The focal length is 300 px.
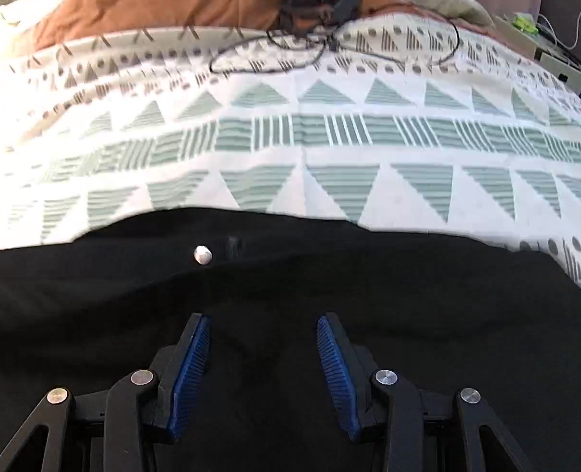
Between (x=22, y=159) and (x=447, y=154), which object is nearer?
(x=447, y=154)

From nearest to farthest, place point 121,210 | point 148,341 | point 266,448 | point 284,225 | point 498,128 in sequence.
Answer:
point 266,448
point 148,341
point 284,225
point 121,210
point 498,128

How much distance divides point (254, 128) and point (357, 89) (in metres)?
0.161

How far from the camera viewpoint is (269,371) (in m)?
0.154

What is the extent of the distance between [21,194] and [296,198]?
0.394 metres

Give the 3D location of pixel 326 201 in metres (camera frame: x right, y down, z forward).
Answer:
(0.030, -0.029, 0.245)

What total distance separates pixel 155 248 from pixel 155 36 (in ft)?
1.440

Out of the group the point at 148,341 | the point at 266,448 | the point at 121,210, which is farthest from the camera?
the point at 121,210

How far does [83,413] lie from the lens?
0.054 meters

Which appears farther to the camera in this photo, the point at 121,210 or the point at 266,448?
the point at 121,210

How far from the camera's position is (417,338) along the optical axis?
0.523ft

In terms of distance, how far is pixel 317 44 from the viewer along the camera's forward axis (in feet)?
1.421

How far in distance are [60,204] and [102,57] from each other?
0.317 metres

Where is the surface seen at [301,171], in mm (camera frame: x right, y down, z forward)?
(11, -59, 266)

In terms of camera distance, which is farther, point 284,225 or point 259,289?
point 284,225

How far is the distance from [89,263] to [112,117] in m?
0.299

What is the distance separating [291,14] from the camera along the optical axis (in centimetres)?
44.5

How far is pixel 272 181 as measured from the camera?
26.0 centimetres

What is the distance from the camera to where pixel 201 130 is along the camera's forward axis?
1.042 ft

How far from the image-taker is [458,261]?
183mm

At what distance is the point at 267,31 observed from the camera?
45.8cm

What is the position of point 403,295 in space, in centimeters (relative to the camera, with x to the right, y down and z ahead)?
(7.1, 3.6, 17.4)

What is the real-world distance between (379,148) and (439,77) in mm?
229
